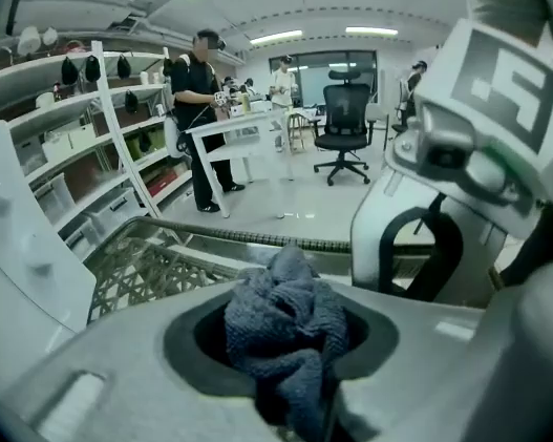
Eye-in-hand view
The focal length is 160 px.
Report the depth value at the person located at (195, 97). Answer in cm. If something is missing from the image, reply "absent".
88
